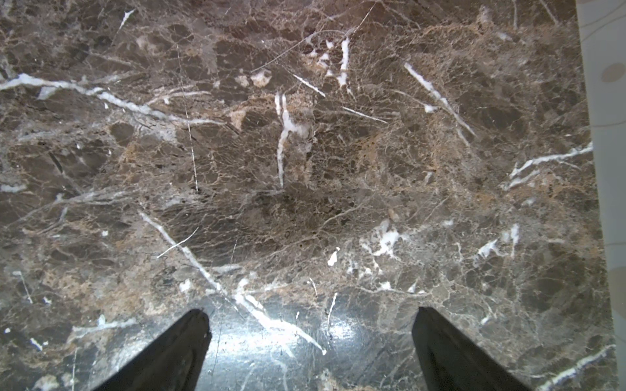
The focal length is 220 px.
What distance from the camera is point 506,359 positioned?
0.19 metres

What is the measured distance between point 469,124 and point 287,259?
0.631 ft

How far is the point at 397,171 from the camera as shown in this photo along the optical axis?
0.19 m

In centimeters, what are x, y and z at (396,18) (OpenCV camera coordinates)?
(7.3, -14.5, 19.3)

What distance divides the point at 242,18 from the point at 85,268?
21.4 cm

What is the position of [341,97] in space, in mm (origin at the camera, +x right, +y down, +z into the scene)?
(24, -77, 185)

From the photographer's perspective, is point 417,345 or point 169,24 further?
point 169,24

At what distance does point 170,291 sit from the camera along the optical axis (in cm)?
16.4

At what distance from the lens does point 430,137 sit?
0.19 metres

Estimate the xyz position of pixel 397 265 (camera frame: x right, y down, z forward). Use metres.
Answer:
(0.070, 0.054, 0.183)

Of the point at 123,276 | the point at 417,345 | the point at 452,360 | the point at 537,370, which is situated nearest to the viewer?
the point at 452,360

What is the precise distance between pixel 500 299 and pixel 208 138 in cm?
27.5

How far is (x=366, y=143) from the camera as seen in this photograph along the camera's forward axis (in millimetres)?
185

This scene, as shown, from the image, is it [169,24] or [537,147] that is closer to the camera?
[169,24]

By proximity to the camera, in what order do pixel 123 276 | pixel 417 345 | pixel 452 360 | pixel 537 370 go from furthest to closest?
pixel 537 370 > pixel 123 276 > pixel 417 345 > pixel 452 360

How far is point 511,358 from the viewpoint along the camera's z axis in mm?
190

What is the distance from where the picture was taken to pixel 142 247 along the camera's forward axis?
0.16m

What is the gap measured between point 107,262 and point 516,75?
37.2 centimetres

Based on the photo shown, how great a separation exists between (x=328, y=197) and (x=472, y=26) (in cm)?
19.8

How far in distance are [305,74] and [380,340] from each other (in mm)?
212

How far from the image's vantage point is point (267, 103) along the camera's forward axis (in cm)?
17.8

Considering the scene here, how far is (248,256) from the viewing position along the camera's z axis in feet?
0.56
